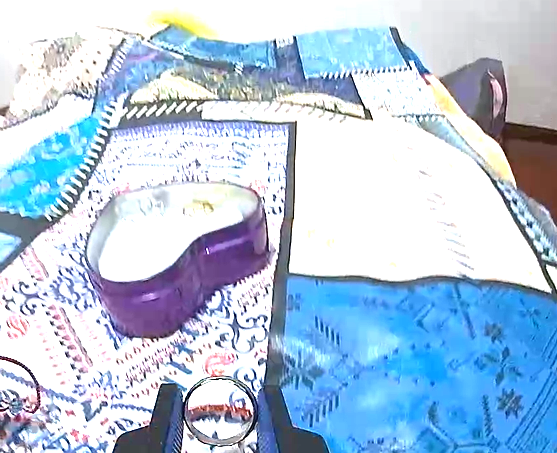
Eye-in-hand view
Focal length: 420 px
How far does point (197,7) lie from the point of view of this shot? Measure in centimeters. 135 cm
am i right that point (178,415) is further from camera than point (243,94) no
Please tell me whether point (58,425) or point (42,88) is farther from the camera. point (42,88)
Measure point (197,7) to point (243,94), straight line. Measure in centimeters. 119 cm
